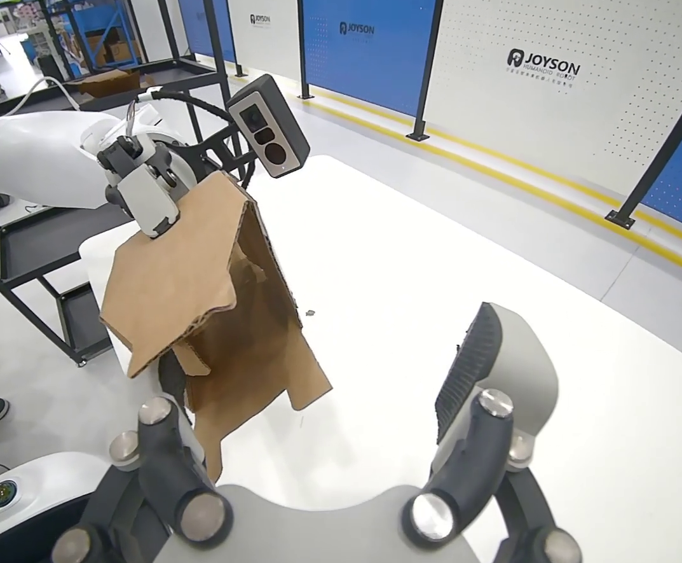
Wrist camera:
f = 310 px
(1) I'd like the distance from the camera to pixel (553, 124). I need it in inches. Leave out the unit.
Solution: 70.3
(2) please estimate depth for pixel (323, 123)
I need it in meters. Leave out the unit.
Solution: 2.633
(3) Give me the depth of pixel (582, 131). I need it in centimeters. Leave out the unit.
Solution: 170.0
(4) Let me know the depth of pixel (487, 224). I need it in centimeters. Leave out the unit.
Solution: 168.6
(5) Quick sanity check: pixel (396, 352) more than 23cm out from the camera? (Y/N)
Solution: Y
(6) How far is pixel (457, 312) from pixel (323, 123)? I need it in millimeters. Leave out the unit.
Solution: 2596
